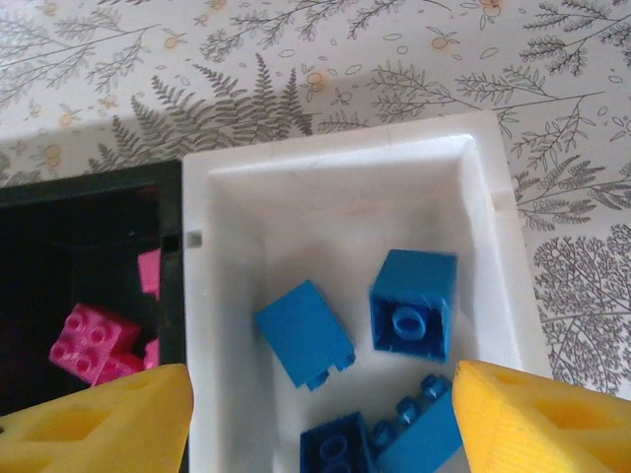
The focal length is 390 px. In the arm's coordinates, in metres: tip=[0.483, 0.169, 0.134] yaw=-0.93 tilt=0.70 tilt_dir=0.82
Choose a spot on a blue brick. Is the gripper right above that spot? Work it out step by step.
Blue brick: at (303, 332)
Going straight down, the gripper lands at: (350, 360)
Gap right in the picture ≈ -0.020 m
Gap up in the picture ≈ 0.013 m
Picture right, in the arm's axes = (cos(yaw), sin(yaw)) = (cos(-0.93), sin(-0.93)) = (0.598, -0.802)
Picture up, in the arm's axes = (-sin(yaw), cos(yaw)) = (0.802, 0.598)
Move = gap right * picture right + gap up * picture up = -0.020 * (0.598, -0.802) + 0.013 * (0.802, 0.598) = (-0.002, 0.024) m
Goal = tip + move = (0.483, 0.169) + (-0.002, 0.024) = (0.481, 0.193) m
Distance to move = sqrt((-0.002)^2 + 0.024^2) = 0.024 m
Lined up (within 0.02 m)? 0.024 >= 0.02, so no
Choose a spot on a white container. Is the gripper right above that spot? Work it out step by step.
White container: at (288, 212)
Going straight down, the gripper lands at: (350, 360)
Gap right in the picture ≈ -0.028 m
Gap up in the picture ≈ 0.072 m
Picture right, in the arm's axes = (cos(yaw), sin(yaw)) = (cos(-0.93), sin(-0.93)) = (0.598, -0.802)
Picture up, in the arm's axes = (-sin(yaw), cos(yaw)) = (0.802, 0.598)
Move = gap right * picture right + gap up * picture up = -0.028 * (0.598, -0.802) + 0.072 * (0.802, 0.598) = (0.041, 0.066) m
Goal = tip + move = (0.483, 0.169) + (0.041, 0.066) = (0.524, 0.235) m
Distance to move = sqrt(0.041^2 + 0.066^2) = 0.078 m
Lined up (within 0.02 m)? 0.078 >= 0.02, so no
